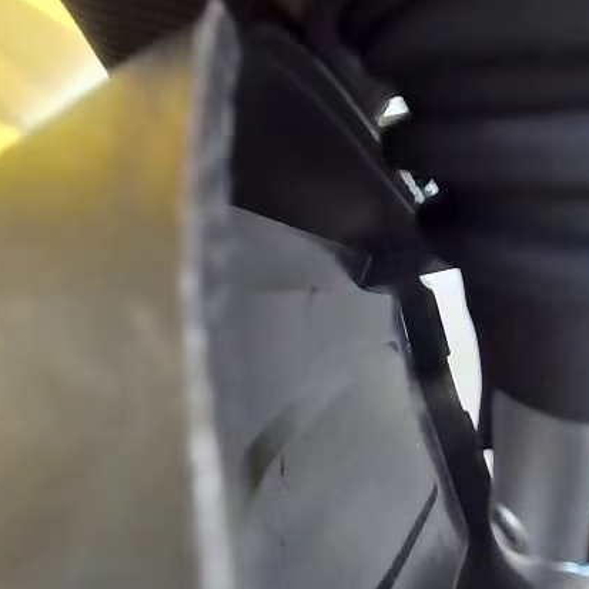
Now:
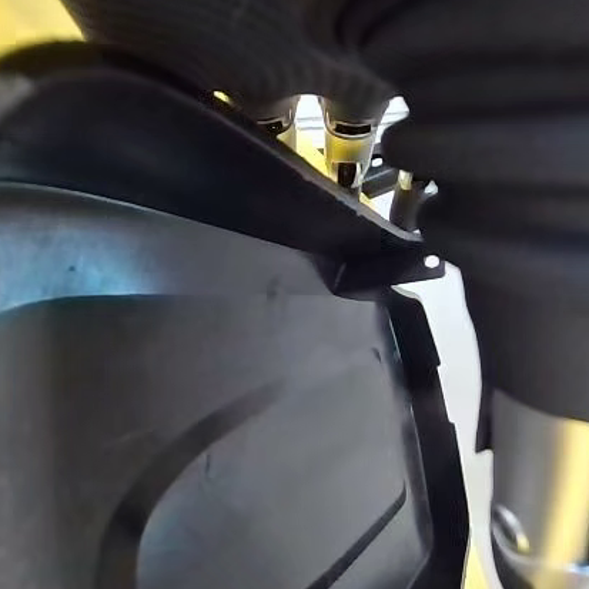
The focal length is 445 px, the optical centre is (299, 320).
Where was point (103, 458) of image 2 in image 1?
hidden
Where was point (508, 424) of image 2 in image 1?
on the gripper
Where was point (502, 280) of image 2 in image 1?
on the gripper
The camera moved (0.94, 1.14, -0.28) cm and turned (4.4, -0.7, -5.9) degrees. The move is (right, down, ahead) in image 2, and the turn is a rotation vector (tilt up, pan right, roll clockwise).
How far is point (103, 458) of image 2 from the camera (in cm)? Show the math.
Same point in image 1: hidden, so can't triangulate
Depth by eye ≈ 9.9 cm
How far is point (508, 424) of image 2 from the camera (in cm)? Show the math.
Same point in image 1: it moves with the camera, so can't triangulate
Depth by eye ≈ 7.5 cm
